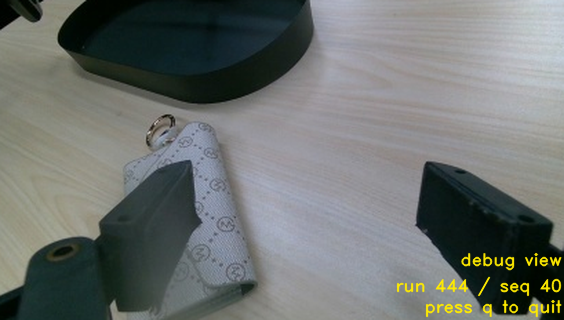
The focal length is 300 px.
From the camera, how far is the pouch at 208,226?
Approx. 143 mm
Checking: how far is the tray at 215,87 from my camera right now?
Approx. 219 mm
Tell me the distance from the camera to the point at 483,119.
Approx. 169 mm
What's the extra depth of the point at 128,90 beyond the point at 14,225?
Approx. 62 mm
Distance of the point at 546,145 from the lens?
Approx. 152 mm
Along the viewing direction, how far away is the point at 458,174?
Approx. 84 mm
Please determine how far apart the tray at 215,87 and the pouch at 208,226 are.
Approx. 115 mm
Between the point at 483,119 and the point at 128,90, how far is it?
Approx. 279 mm
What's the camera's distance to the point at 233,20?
Approx. 293 mm
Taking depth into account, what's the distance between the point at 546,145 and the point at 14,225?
Approx. 336 mm
